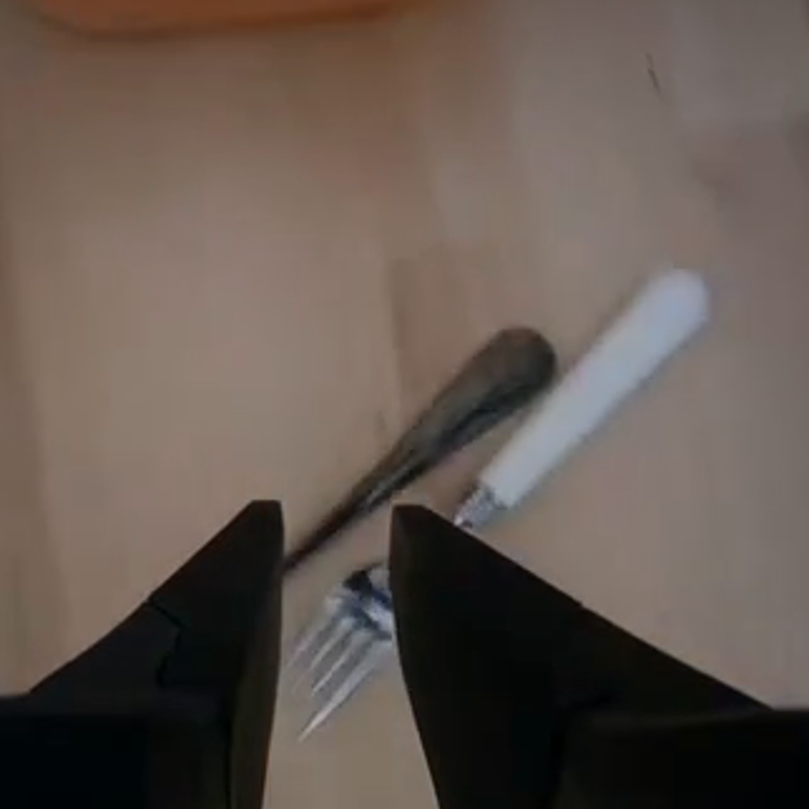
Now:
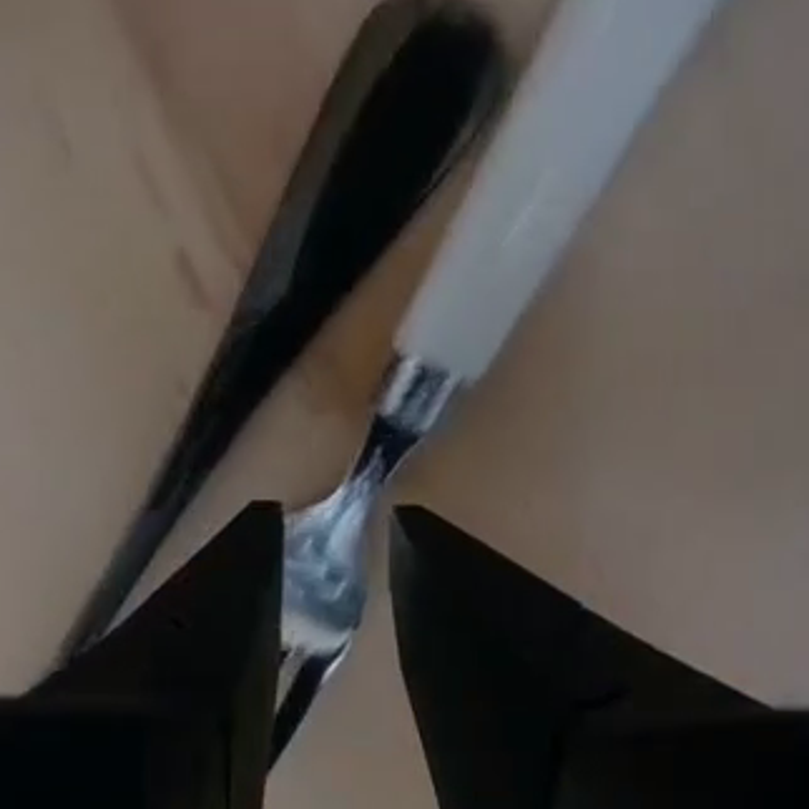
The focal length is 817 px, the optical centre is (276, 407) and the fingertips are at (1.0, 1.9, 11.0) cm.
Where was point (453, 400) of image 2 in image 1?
[495, 513]
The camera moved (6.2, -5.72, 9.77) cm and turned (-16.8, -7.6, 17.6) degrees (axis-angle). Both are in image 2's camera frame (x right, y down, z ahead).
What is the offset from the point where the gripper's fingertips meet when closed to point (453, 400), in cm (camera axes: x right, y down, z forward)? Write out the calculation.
Same point in image 1: (495, 513)
Lens distortion: small
With the camera's turn undone = (495, 513) rotated by (16.8, 7.6, -17.6) degrees = (606, 180)
Parallax in y = 180 - 400 = -220 px
Pixels from centre = 180 - 407 = -227 px
Depth = (focal length * move down - pixels from centre * move ahead) / parallax = (817 * (-5.72) - (-227) * 9.77) / (-220) = (-4673.24 - (-2217.79)) / (-220) = -2455.45 / (-220) = 11.2 cm
Right of the camera = (x - centre x) * depth / focal length = (453 - 276) * 11.2 / 817 = 2.4 cm
Down from the camera = (y - centre y) * depth / focal length = (400 - 407) * 11.2 / 817 = -0.1 cm
Offset = (right, down, depth) - fingertips = (2.4, -0.1, 11.2) - (1.0, 1.9, 11.0) = (1.4, -2.0, 0.2) cm
Would the fingertips close on that exact spot? no
